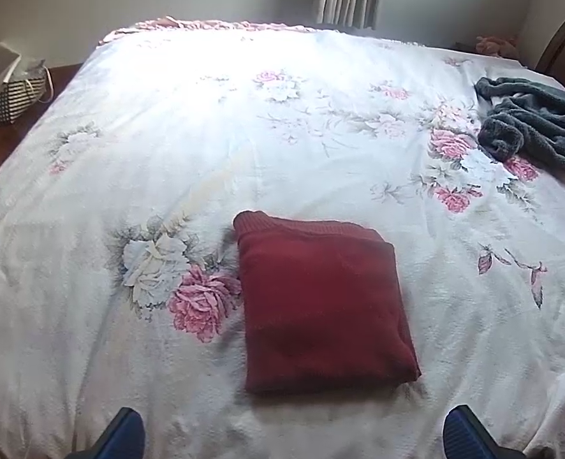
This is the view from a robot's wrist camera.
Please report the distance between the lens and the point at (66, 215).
65.2 cm
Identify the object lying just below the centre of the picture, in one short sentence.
It is a folded dark red knit garment, probably a sweater.
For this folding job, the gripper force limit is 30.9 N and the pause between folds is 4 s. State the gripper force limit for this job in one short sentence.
The gripper force limit is 30.9 N.
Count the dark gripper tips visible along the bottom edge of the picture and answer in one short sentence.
There are two dark gripper tips along the bottom edge.
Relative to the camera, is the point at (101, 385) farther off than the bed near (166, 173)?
no
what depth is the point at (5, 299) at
50.5 cm
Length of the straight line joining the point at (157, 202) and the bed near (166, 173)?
9.9 cm
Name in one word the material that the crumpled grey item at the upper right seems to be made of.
Fabric
